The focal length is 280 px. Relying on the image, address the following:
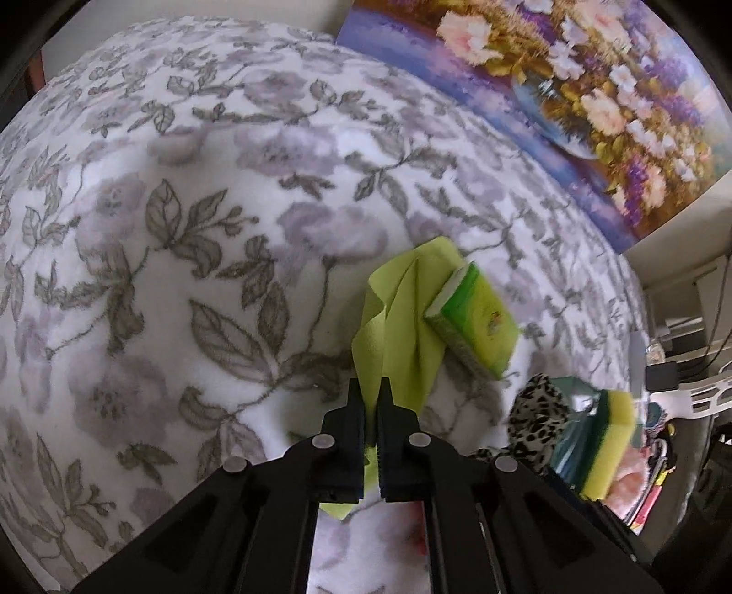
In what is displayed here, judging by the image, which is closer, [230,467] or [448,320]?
[230,467]

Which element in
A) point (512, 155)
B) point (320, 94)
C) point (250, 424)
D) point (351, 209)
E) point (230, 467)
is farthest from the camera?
point (512, 155)

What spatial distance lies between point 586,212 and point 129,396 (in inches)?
22.89

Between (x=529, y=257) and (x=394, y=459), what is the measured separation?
238 mm

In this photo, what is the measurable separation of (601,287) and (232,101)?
485mm

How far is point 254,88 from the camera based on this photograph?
0.180 meters

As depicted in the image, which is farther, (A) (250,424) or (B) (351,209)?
(B) (351,209)

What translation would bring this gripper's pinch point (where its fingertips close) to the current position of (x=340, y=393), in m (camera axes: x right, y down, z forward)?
(-0.013, 0.008, 0.016)

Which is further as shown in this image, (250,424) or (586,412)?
(586,412)

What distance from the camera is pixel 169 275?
12.8 cm

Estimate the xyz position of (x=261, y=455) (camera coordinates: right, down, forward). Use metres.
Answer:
(-0.053, 0.073, 0.124)

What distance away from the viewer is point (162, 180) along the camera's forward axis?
0.136 metres

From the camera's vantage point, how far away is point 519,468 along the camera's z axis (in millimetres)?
62

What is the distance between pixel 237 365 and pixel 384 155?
0.186 meters

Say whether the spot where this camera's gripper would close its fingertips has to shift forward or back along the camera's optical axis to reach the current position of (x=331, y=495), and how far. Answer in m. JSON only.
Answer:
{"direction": "back", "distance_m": 0.062}

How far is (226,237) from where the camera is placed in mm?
145

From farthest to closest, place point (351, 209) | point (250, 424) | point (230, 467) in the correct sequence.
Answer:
point (351, 209) > point (250, 424) > point (230, 467)

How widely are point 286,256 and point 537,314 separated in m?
0.212

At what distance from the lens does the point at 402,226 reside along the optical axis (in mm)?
188

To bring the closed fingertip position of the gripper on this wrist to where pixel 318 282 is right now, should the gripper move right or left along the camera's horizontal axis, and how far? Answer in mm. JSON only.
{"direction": "left", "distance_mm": 26}

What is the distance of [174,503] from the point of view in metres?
0.098

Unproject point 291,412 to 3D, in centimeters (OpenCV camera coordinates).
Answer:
(-3.8, 5.1, 13.5)

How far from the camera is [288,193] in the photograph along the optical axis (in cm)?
16.5

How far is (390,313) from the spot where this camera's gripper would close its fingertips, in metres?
0.045

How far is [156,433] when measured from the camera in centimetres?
10.6

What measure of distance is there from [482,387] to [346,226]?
5.60 inches

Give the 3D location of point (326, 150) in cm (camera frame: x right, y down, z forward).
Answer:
(-2.8, -12.0, 18.1)
